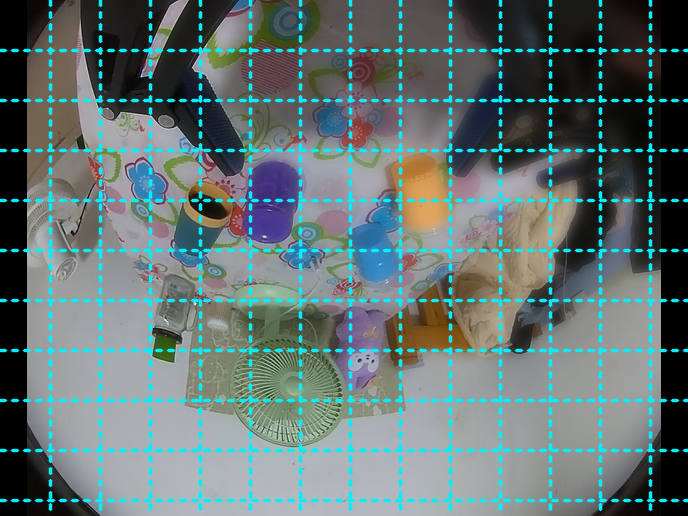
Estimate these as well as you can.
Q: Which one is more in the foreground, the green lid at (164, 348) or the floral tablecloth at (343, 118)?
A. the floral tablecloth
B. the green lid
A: A
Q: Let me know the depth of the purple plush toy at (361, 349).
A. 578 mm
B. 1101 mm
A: A
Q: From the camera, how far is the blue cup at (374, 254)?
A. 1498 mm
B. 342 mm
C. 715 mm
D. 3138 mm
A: B
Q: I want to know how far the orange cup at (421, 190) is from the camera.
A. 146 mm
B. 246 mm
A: B
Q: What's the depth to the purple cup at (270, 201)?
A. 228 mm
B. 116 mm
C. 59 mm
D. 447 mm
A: A
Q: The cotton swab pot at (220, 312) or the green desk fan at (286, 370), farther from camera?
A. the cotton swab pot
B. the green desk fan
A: A
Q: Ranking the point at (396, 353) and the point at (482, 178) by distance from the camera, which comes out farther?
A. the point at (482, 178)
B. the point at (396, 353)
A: B
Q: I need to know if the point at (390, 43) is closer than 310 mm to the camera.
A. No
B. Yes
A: B
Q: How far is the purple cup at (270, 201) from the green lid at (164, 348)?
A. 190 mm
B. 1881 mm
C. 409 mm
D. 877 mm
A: C
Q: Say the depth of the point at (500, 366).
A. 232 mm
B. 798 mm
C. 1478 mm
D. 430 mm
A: B
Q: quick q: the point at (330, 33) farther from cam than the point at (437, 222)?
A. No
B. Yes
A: A
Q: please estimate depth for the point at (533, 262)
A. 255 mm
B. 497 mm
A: B
